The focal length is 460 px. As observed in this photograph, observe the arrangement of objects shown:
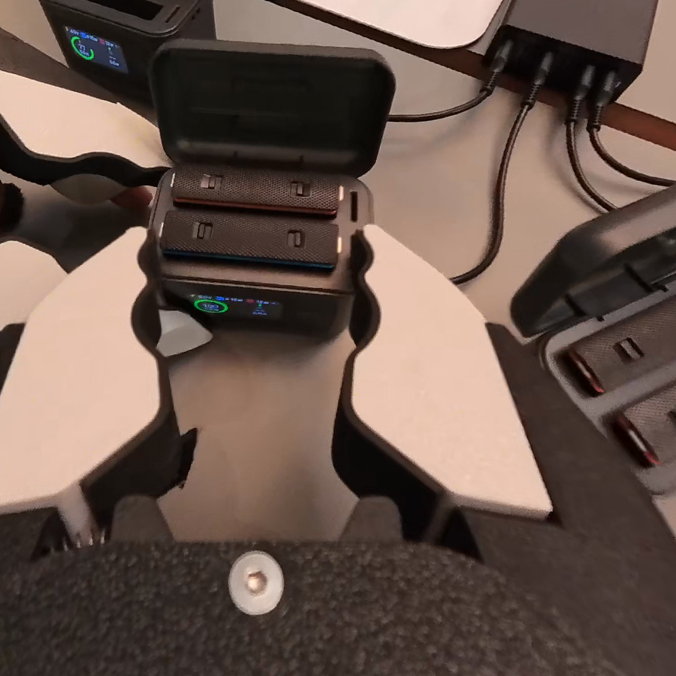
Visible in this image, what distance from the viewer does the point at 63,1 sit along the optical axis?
16.4cm

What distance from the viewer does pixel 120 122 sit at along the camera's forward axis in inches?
5.52

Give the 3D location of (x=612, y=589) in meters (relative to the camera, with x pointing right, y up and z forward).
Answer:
(0.029, -0.027, 0.065)

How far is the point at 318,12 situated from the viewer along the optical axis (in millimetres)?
254

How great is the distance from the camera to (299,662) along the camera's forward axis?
5.0 centimetres

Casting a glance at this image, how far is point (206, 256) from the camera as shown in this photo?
0.461 ft

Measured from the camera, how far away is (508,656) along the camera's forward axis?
54 mm

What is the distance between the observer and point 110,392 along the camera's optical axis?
0.07 m

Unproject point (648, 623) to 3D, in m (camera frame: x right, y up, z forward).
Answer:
(0.032, -0.029, 0.063)

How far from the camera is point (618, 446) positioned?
0.14 meters

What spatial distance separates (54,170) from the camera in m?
0.13
